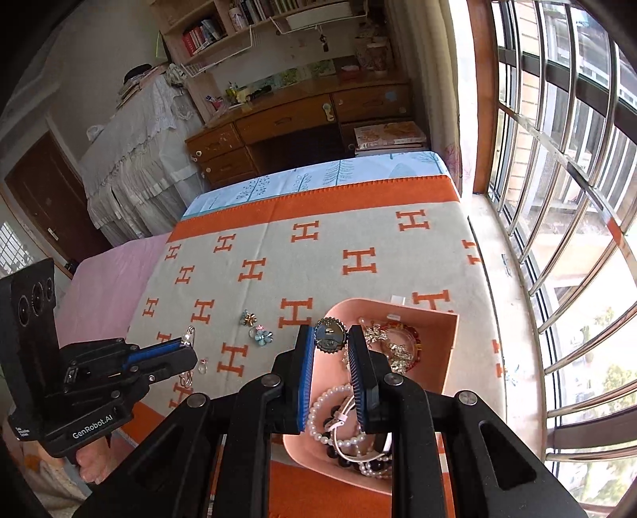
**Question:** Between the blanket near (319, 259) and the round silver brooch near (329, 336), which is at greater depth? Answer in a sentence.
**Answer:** Ranking the blanket near (319, 259) and the round silver brooch near (329, 336) by depth, the farther comes out as the blanket.

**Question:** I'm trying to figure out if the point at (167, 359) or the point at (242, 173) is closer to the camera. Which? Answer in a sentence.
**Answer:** Of the point at (167, 359) and the point at (242, 173), the lower depth value goes to the point at (167, 359).

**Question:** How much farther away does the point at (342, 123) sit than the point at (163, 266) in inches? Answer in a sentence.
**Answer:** The extra depth of the point at (342, 123) over the point at (163, 266) is 18.7 inches.

